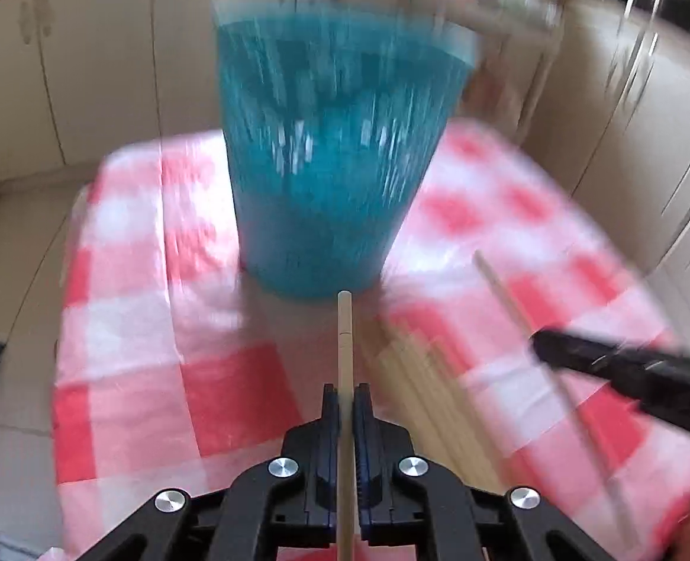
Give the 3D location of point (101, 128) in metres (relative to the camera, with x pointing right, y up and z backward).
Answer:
(-0.737, 0.479, -0.861)

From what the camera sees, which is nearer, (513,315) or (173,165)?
(513,315)

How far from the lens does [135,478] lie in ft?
0.443

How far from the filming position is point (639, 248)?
653mm

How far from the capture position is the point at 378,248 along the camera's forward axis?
0.700 ft

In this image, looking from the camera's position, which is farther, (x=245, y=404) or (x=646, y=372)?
(x=245, y=404)

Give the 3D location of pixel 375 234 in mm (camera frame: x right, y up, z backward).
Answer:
(17, 26, -200)

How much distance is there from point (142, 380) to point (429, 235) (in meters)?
0.241

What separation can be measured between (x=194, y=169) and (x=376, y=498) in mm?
326

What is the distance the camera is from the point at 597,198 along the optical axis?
775 millimetres

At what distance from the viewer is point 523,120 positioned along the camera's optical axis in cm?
84.3

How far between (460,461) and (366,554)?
7.2cm

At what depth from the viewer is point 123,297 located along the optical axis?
207mm

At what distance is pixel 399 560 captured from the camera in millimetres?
132

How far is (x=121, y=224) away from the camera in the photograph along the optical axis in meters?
0.250

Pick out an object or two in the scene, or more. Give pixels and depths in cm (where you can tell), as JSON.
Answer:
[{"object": "blue perforated cup", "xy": [337, 155], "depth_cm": 15.3}, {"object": "red-and-white checked tablecloth", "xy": [153, 333], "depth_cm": 19.4}, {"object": "wooden chopstick", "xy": [344, 345]}]

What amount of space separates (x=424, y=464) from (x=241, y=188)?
168mm

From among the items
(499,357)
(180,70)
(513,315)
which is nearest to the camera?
(499,357)
